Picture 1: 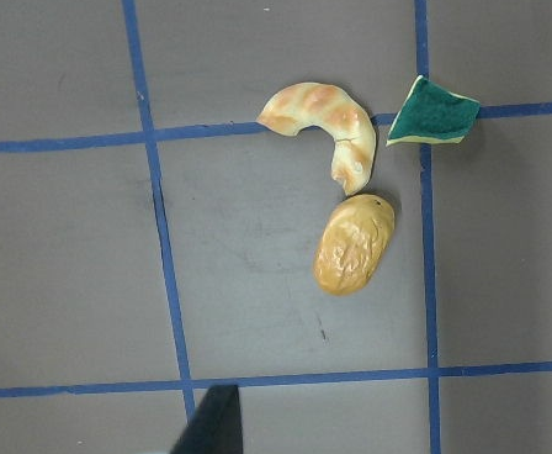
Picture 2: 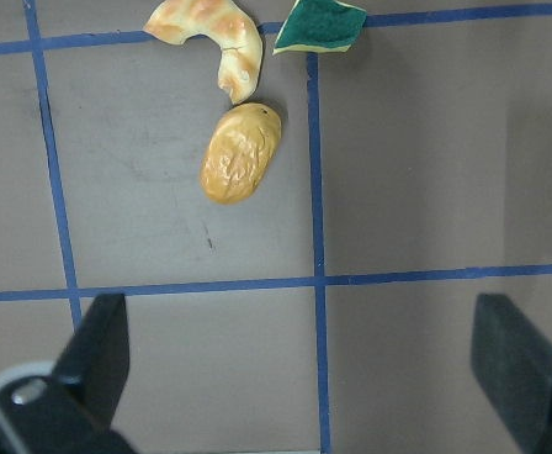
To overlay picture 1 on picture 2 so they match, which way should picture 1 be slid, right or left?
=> left
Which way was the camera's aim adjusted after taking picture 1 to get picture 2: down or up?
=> down
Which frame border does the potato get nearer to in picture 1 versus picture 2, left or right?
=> right
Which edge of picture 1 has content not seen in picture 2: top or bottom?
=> top
